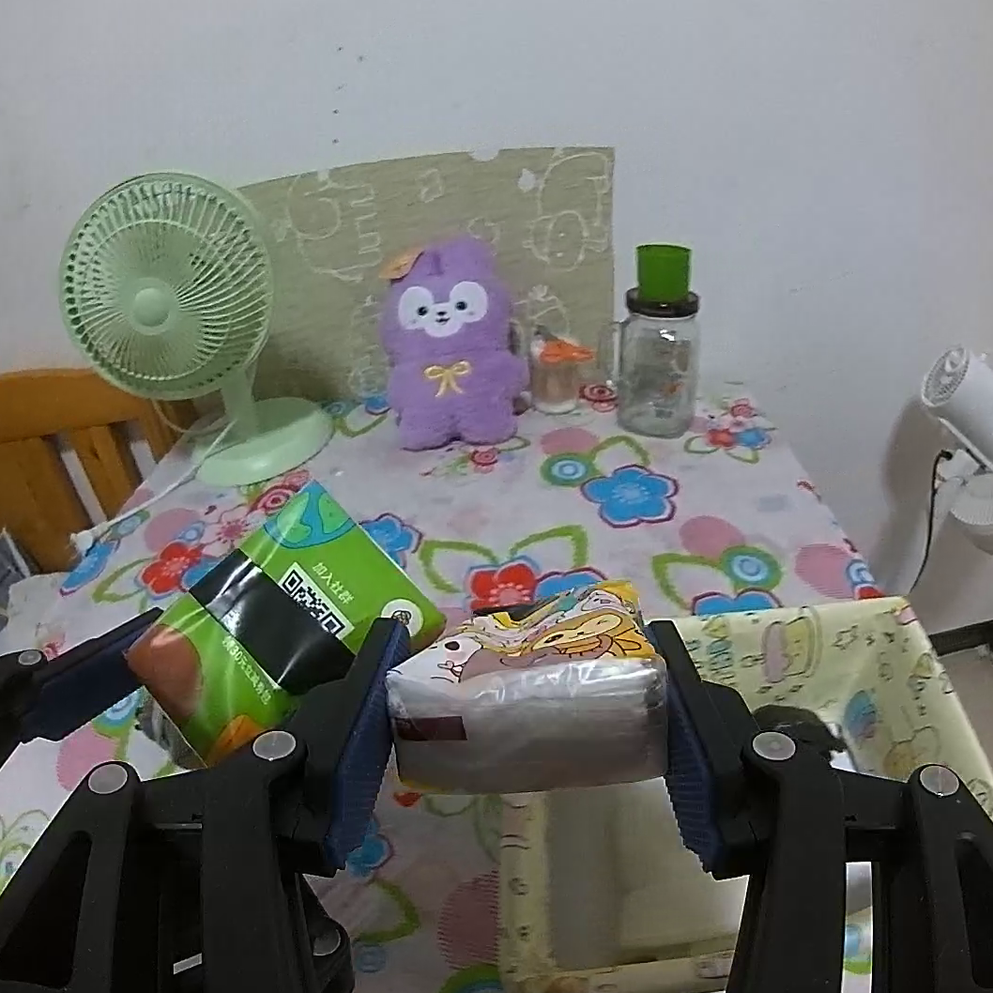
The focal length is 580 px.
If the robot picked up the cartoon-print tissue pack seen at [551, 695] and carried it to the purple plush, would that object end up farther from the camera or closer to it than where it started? farther
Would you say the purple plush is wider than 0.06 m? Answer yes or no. yes
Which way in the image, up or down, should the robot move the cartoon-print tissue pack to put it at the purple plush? up
